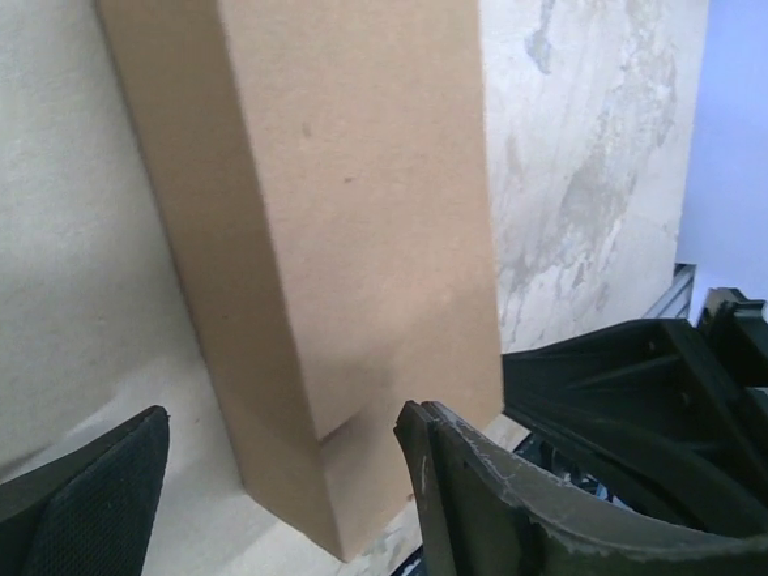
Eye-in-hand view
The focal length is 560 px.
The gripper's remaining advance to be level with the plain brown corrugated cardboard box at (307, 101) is 3.6 cm.
